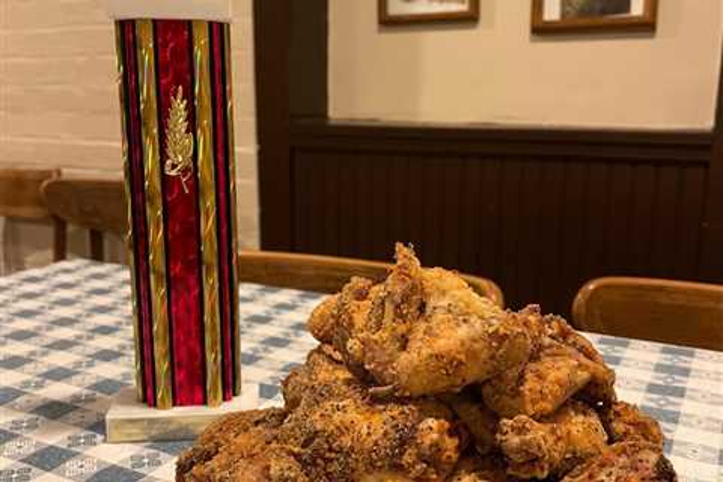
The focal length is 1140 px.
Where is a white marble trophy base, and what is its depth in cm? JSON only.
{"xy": [167, 420], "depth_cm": 68.7}
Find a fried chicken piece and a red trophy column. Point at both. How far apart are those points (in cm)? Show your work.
Fried chicken piece: at (420, 332), depth ≈ 53.5 cm
Red trophy column: at (179, 210), depth ≈ 68.2 cm
Offset across the image ≈ 15.0 cm
Depth offset = 68.2 - 53.5 = 14.7 cm
Straight-line distance = √(offset across the image² + depth offset²) = √(15.0² + 14.7²) = 21.0 cm
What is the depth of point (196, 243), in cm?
68.9
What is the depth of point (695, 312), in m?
0.898
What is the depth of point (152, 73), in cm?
66.9
